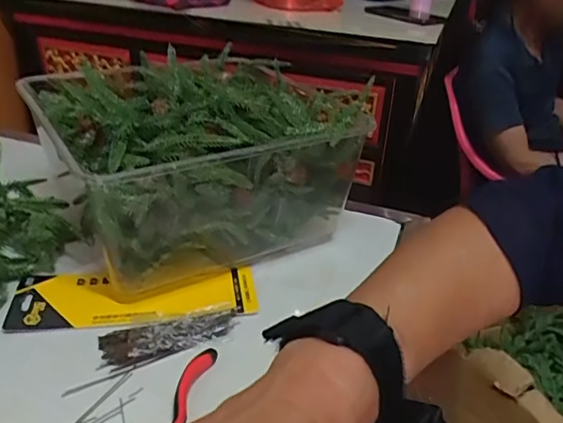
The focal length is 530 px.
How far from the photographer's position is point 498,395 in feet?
2.641

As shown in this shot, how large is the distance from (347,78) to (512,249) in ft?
2.613

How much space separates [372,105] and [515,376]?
0.567 metres

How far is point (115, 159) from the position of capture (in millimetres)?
481

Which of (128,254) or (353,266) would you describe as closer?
(128,254)

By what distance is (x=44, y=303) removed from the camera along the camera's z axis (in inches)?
19.25

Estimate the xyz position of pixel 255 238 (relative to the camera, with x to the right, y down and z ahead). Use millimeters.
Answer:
(-27, 27, 543)

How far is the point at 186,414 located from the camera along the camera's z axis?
388 millimetres

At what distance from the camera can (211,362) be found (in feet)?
1.425

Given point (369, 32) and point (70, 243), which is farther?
point (369, 32)

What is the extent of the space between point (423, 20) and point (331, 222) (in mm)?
572

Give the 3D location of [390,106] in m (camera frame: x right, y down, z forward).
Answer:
(0.220, -0.212, 1.077)

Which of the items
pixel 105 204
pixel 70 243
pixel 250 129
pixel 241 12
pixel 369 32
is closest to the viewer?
pixel 105 204

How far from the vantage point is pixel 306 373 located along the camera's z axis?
0.215 metres

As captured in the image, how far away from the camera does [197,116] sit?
1.655 feet

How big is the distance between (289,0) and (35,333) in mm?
845

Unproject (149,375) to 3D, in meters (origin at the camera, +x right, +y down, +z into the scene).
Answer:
(-0.105, 0.130, 0.426)

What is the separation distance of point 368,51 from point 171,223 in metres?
0.617

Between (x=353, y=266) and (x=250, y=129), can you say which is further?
(x=353, y=266)

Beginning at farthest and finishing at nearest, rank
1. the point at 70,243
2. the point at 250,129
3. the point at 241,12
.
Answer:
1. the point at 241,12
2. the point at 70,243
3. the point at 250,129

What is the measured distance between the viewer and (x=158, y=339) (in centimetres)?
45.2

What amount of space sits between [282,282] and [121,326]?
0.161 meters

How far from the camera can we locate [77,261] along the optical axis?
564mm
